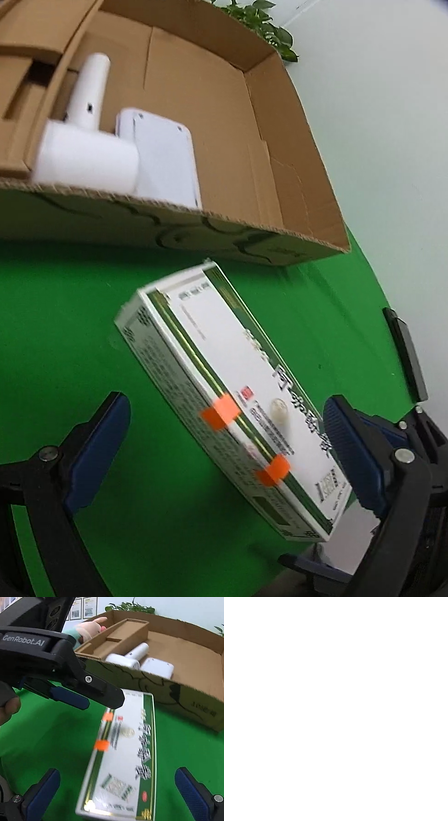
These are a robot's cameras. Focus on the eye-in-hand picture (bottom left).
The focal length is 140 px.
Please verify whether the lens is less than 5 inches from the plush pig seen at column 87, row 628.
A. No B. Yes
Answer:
A
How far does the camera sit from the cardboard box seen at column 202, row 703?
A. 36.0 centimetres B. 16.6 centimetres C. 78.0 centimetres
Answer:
B
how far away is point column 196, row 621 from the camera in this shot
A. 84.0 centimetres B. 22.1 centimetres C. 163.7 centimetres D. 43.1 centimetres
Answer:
A
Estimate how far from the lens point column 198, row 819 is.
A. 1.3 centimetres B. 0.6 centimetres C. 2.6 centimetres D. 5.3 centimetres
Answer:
D
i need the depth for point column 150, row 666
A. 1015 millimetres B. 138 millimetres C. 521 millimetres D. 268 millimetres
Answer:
D
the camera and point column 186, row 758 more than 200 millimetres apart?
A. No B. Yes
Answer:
A
